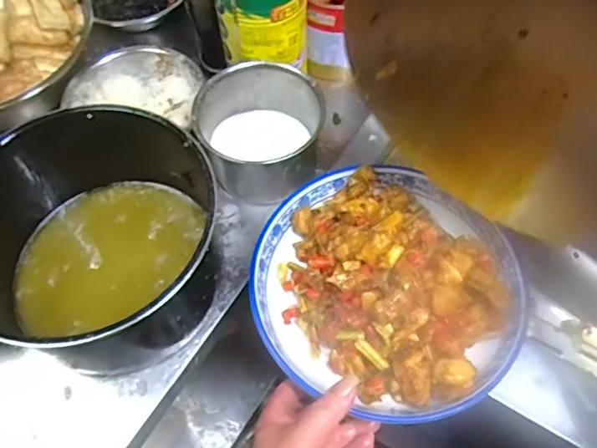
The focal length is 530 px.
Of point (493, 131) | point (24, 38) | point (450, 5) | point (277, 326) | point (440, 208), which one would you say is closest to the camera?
point (450, 5)

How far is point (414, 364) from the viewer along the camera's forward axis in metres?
0.454

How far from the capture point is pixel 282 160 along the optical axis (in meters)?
0.543

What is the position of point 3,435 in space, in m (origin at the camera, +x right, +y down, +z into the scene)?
(-0.276, 0.198, 0.496)

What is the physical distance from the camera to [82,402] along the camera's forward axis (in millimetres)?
514

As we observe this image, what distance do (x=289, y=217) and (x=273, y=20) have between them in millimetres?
201

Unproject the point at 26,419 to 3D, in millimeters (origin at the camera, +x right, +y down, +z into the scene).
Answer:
(-260, 187, 507)

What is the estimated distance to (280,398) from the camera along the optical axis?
0.468m

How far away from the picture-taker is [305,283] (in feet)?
1.679

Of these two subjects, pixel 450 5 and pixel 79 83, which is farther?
pixel 79 83

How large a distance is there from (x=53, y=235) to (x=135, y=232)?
0.086 meters

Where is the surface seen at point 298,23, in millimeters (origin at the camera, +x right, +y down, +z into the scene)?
(0, -211, 559)

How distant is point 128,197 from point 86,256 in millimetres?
79

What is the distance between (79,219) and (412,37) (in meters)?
0.394

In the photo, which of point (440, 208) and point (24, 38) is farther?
point (24, 38)

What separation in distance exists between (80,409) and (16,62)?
40.9 centimetres

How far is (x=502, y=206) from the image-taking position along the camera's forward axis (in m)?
0.453

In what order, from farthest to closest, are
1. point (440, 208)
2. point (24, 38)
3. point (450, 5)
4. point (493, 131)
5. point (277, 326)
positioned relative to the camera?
point (24, 38)
point (440, 208)
point (277, 326)
point (493, 131)
point (450, 5)

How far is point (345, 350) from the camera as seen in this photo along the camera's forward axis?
1.540 ft

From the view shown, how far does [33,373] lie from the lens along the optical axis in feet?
1.746

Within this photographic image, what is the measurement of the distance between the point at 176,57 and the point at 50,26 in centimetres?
15.0

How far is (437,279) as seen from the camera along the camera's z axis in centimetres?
47.6

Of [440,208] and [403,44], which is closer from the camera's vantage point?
[403,44]
